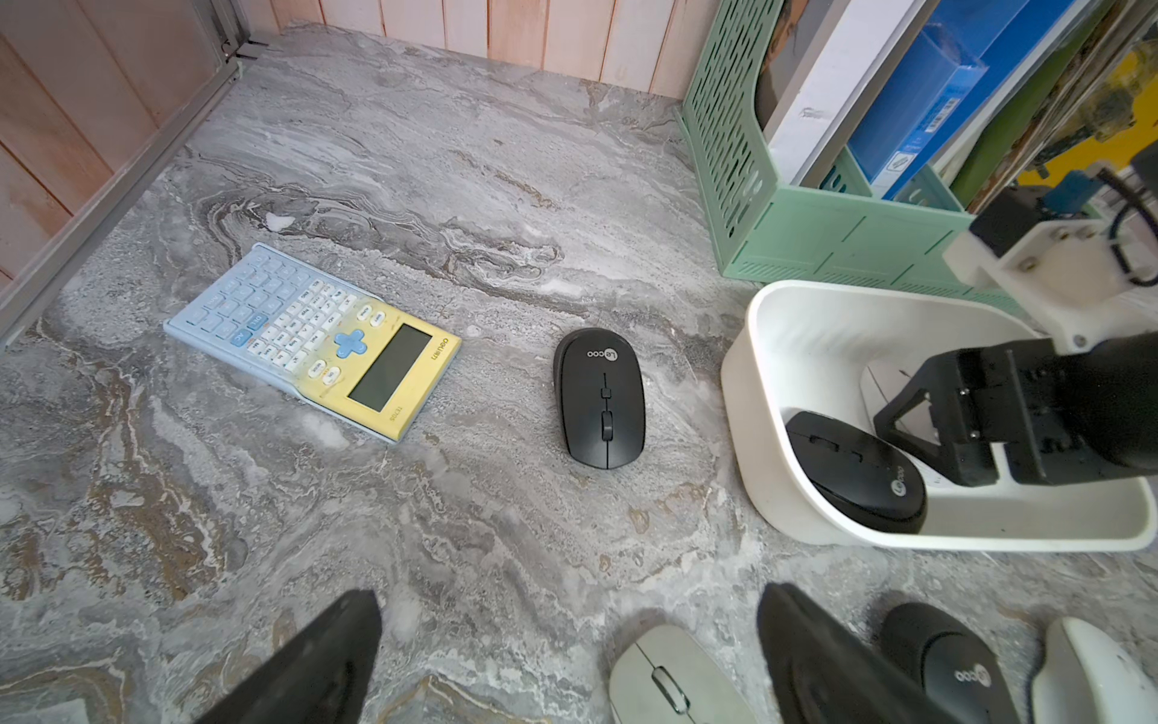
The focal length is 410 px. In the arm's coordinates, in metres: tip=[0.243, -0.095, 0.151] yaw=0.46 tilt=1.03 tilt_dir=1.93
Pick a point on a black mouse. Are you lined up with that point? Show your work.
Black mouse: at (597, 365)
Where the gripper would land if lowered straight down: (525, 622)
Gap right in the image ~ 0.038 m
Gap up in the image ~ 0.134 m
Image right, in the arm's axes = (cos(yaw), sin(yaw)) = (cos(0.46), sin(0.46)) = (0.896, 0.444)
Image up, in the arm's axes = (-sin(yaw), cos(yaw)) = (-0.444, 0.896)
Move = gap right * image right + gap up * image up = 0.038 * (0.896, 0.444) + 0.134 * (-0.444, 0.896) = (-0.025, 0.137) m
Target = tip + move = (0.243, -0.095) + (-0.025, 0.137) = (0.218, 0.042) m
Distance to move = sqrt((-0.025)**2 + 0.137**2) = 0.139 m
Lined up (within 0.02 m)? 0.139 >= 0.02, so no
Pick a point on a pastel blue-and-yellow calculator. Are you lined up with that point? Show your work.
Pastel blue-and-yellow calculator: at (279, 318)
Where the gripper would land if lowered straight down: (525, 622)
Gap right in the image ~ -0.166 m
Gap up in the image ~ 0.156 m
Image right, in the arm's axes = (cos(yaw), sin(yaw)) = (cos(0.46), sin(0.46)) = (0.896, 0.444)
Image up, in the arm's axes = (-sin(yaw), cos(yaw)) = (-0.444, 0.896)
Move = gap right * image right + gap up * image up = -0.166 * (0.896, 0.444) + 0.156 * (-0.444, 0.896) = (-0.218, 0.066) m
Target = tip + move = (0.243, -0.095) + (-0.218, 0.066) = (0.025, -0.029) m
Distance to move = sqrt((-0.218)**2 + 0.066**2) = 0.228 m
Lined up (within 0.02 m)? 0.228 >= 0.02, so no
